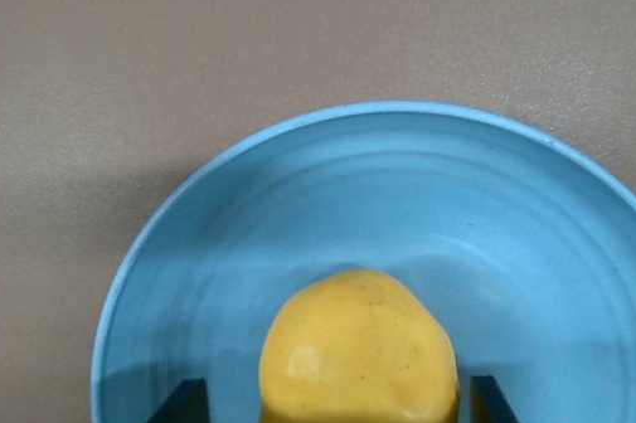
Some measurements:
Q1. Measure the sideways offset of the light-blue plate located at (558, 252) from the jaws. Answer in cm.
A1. 7.0 to the right

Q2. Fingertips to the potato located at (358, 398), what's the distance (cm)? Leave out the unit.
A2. 4.5

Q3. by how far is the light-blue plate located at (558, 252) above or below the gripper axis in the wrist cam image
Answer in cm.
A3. 4.9 up

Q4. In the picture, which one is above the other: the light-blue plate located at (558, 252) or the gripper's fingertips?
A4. the light-blue plate located at (558, 252)

